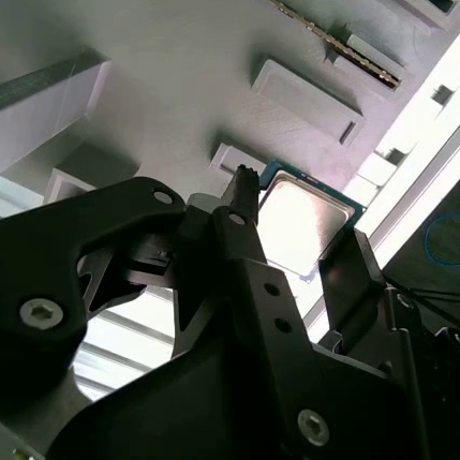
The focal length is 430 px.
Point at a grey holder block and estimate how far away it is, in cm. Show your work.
Pixel: (278, 84)
Edge pixels: (259, 72), (358, 133)
Span in the image = sqrt((358 - 259)**2 + (133 - 72)**2) = 116 px
True span ~ 5.9 cm
Depth = focal length * true span / span in the image = 430 * 5.9 / 116 = 21.9 cm
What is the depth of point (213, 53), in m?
0.21
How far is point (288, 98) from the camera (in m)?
0.21
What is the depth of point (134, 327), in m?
0.32
